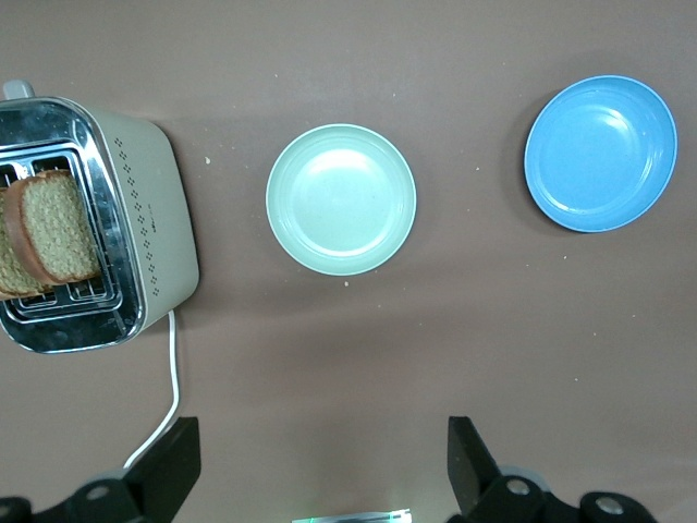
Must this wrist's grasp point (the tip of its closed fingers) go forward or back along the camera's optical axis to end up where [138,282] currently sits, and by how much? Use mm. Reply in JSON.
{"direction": "forward", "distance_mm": 264}

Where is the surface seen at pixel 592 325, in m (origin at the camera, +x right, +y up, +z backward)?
(0.354, -0.087, -0.616)

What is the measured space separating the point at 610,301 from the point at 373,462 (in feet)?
1.424

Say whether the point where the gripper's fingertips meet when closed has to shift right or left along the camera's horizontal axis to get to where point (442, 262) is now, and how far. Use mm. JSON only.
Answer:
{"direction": "right", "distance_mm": 138}

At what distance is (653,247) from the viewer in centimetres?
59.1

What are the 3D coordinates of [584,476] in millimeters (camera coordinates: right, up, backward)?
(372, -337, -670)

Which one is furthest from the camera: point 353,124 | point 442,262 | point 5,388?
point 5,388

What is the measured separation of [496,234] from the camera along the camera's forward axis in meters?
0.589

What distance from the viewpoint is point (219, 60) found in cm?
54.3

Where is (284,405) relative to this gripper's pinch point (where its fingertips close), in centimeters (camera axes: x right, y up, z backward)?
(-9.3, -15.2, -48.2)

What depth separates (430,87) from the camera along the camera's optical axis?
1.802 ft

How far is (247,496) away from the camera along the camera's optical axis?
2.237ft

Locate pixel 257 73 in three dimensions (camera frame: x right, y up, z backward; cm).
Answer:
(-12.3, 25.0, -54.6)

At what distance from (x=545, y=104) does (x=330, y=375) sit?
1.581 feet

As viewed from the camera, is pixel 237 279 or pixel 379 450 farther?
pixel 379 450

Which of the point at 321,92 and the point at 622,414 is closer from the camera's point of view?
the point at 321,92

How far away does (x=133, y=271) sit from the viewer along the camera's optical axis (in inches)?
16.65

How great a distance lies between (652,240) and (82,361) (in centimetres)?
85.1

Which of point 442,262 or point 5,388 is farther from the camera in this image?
point 5,388

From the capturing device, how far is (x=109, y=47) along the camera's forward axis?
0.540 m

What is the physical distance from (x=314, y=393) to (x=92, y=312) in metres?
0.334

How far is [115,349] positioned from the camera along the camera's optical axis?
628 millimetres

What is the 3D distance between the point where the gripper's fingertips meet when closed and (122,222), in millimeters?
343

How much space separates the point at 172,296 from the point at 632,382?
0.669m

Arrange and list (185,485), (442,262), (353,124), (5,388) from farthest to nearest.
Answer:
(5,388)
(442,262)
(353,124)
(185,485)

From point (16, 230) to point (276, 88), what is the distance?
33.5 centimetres

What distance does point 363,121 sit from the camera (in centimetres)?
55.8
